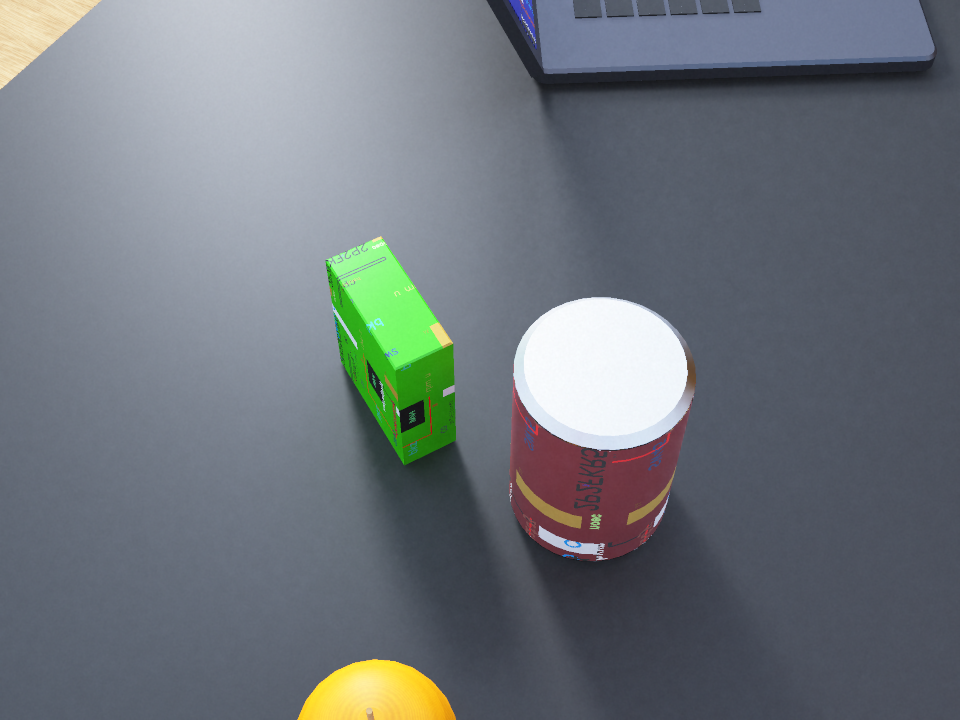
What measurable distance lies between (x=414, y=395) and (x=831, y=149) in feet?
1.007

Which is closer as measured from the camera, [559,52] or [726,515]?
[726,515]

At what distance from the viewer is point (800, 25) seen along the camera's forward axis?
0.791 metres

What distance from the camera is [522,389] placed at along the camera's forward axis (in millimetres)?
536

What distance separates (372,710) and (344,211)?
1.024 feet

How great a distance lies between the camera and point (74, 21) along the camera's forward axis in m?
2.013

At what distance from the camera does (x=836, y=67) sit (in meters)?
0.778

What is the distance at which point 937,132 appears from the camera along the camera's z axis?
0.760 metres

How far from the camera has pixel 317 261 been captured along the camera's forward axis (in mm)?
709

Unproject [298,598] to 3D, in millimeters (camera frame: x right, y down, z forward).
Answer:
(-82, 107, 602)

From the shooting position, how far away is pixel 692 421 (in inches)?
25.74

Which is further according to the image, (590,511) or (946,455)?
(946,455)

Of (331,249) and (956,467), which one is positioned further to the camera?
(331,249)

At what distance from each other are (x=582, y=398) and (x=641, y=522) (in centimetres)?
8.5

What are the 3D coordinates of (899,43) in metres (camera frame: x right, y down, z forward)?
(0.245, -0.185, 0.782)

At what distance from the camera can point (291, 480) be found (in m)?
0.636
